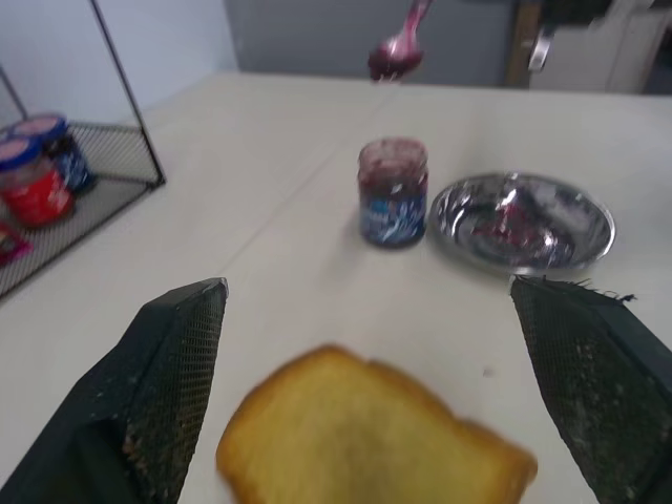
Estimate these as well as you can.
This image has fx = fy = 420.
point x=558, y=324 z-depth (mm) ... 81
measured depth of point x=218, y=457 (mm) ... 213
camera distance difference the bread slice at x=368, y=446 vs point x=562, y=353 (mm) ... 125
